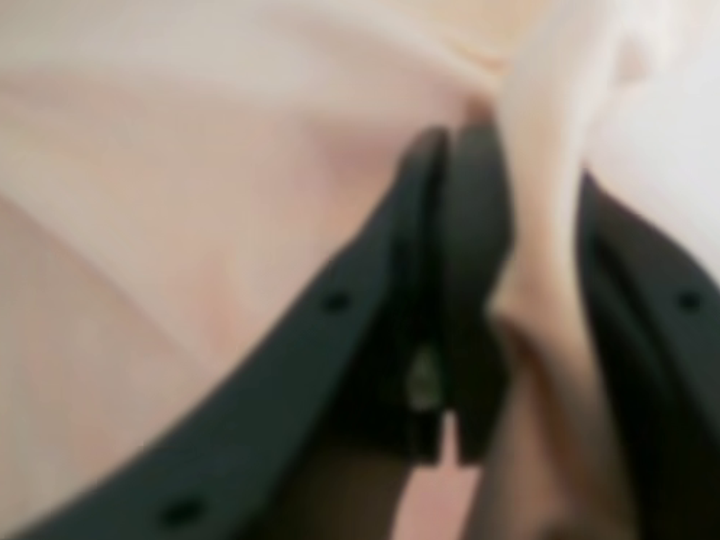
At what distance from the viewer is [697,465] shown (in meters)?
0.067

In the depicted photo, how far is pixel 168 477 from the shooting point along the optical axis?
66mm

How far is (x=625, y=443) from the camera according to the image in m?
0.087

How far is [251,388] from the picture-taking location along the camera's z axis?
76 mm

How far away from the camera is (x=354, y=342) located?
0.263 feet

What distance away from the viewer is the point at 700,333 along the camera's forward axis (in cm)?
7.5

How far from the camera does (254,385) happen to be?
0.077m

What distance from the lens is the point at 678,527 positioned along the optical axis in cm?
7.4

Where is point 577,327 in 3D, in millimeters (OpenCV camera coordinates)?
(25, 7, 89)

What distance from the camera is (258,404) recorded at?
74 millimetres
